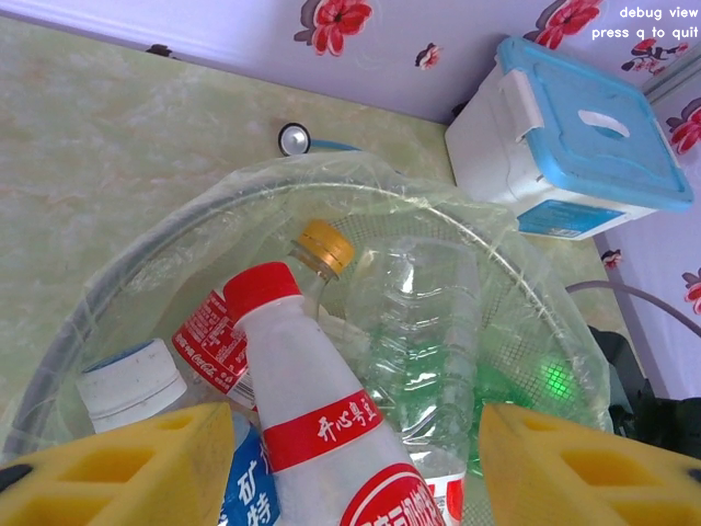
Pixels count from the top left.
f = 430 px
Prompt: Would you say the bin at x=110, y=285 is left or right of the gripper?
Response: Left

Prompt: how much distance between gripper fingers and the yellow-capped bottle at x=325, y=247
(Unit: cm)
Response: Around 13.5 cm

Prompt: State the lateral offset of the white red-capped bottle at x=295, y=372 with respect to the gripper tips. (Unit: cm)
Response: Left 2.3 cm

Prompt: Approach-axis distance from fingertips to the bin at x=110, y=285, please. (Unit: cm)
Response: Around 5.5 cm

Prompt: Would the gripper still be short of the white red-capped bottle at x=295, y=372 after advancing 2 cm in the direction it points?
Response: Yep

